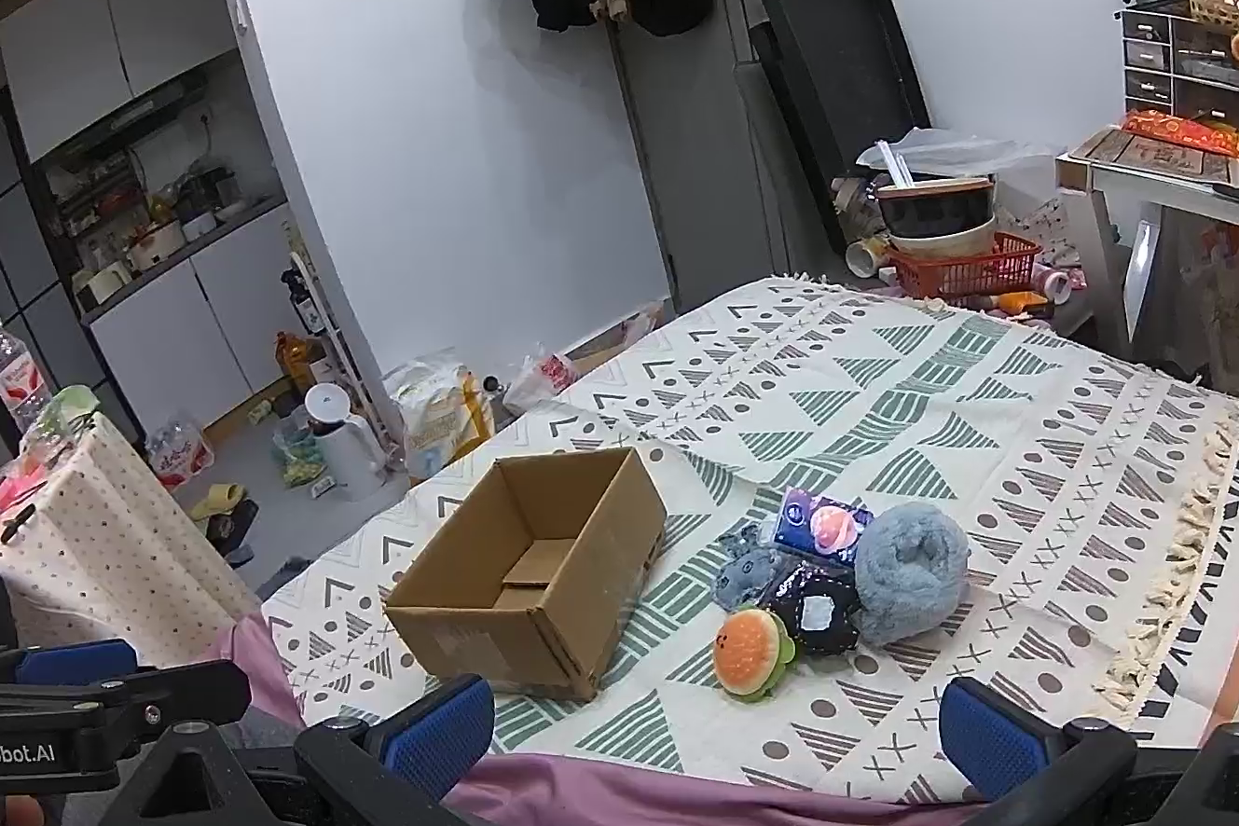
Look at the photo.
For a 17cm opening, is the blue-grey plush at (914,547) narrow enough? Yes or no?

Yes.

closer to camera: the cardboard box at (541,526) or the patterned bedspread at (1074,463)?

patterned bedspread

